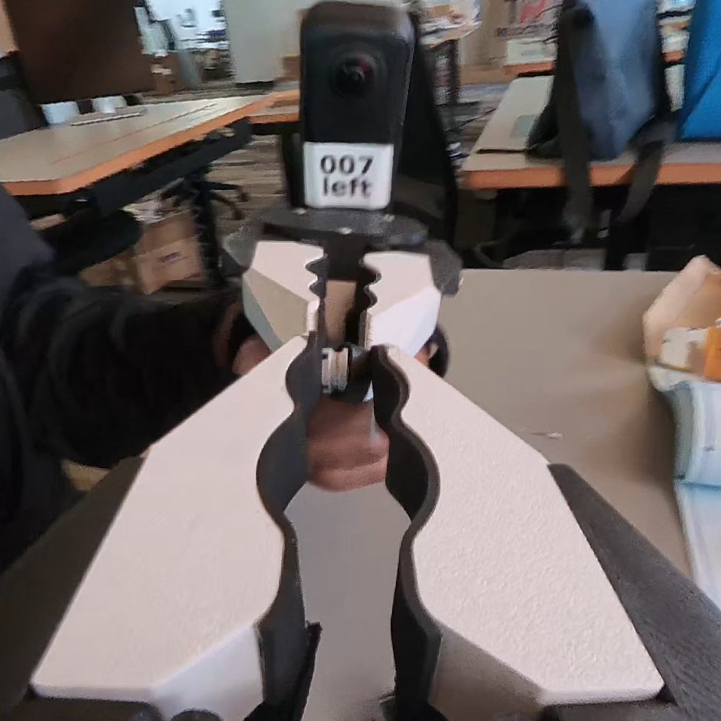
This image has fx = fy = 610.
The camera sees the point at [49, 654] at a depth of 64mm.
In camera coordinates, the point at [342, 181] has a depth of 286mm.
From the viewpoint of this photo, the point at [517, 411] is 458mm away.
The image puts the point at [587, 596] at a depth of 73mm.
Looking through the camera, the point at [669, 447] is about 408mm away.
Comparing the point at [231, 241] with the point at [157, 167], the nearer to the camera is the point at [231, 241].
